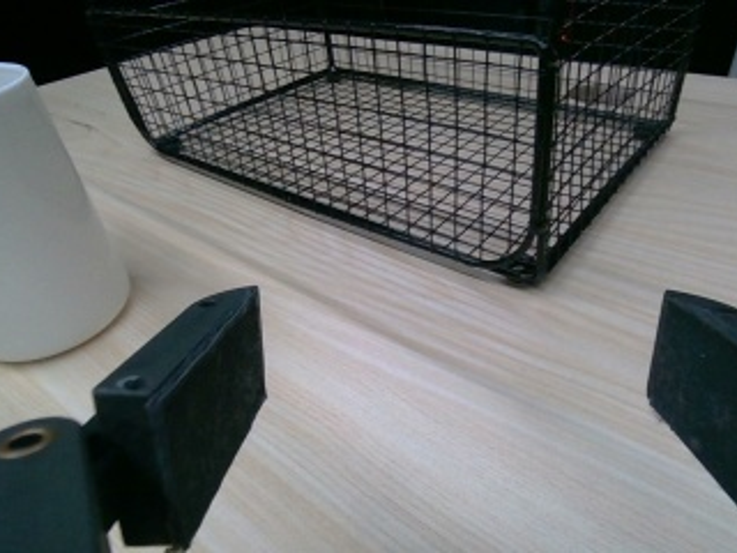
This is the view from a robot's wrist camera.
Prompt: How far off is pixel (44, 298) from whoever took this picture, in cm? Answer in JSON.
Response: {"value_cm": 20.4}

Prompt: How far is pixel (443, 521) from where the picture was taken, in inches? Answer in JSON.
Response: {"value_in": 5.7}

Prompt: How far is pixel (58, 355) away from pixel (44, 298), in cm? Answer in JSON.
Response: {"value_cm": 3.2}

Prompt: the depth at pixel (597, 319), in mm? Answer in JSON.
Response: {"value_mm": 200}

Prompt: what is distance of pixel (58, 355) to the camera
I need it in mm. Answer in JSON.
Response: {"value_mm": 222}

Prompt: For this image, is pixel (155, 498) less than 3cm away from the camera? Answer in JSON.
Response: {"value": false}

